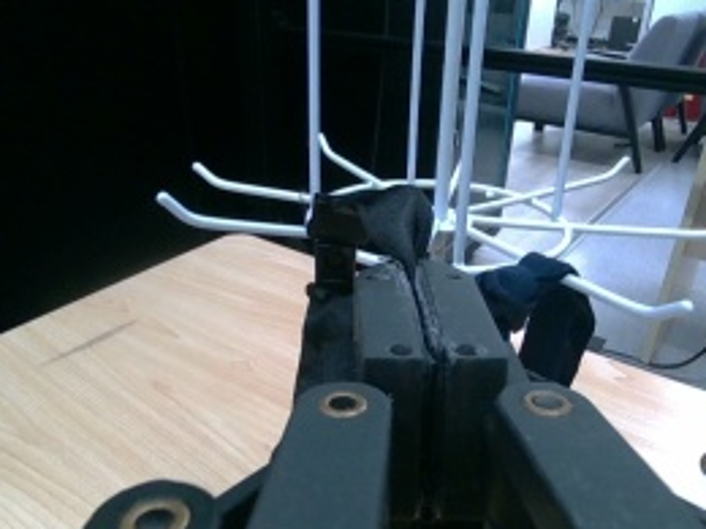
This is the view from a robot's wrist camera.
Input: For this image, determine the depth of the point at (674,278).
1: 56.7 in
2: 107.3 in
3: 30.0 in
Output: 1
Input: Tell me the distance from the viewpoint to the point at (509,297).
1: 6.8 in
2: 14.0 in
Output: 1
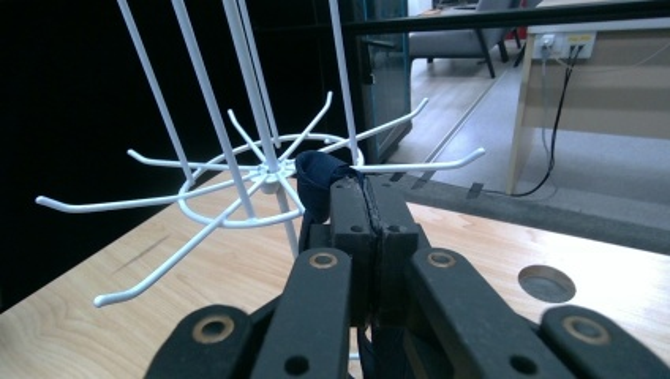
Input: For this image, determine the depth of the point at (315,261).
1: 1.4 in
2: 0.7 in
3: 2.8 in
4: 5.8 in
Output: 3
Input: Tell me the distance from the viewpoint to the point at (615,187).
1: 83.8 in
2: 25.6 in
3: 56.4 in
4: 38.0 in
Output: 3
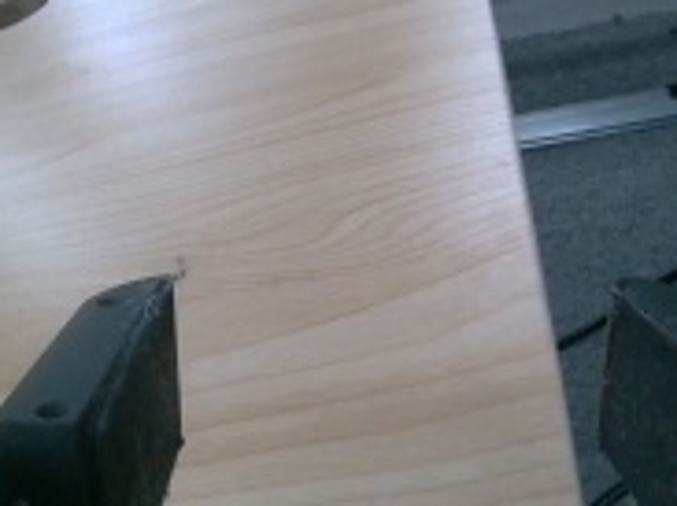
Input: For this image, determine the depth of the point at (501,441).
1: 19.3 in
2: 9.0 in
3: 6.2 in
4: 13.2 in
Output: 3
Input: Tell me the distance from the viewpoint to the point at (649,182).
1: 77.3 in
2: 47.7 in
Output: 2
